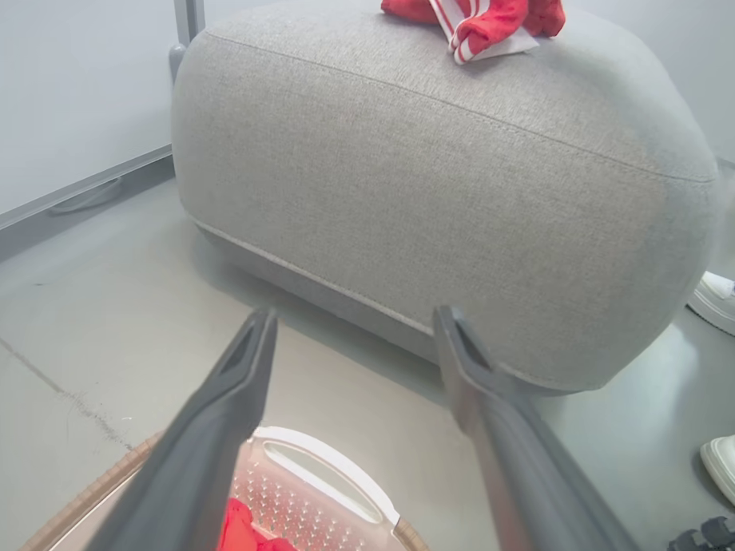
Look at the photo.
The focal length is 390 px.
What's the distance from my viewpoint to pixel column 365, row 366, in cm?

50.1 cm

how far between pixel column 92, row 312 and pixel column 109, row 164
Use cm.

26.4 cm

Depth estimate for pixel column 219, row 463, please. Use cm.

7.0 cm

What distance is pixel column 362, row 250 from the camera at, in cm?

38.1 cm

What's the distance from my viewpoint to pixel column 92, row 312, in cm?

48.9 cm

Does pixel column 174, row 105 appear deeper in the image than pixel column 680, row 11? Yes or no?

no

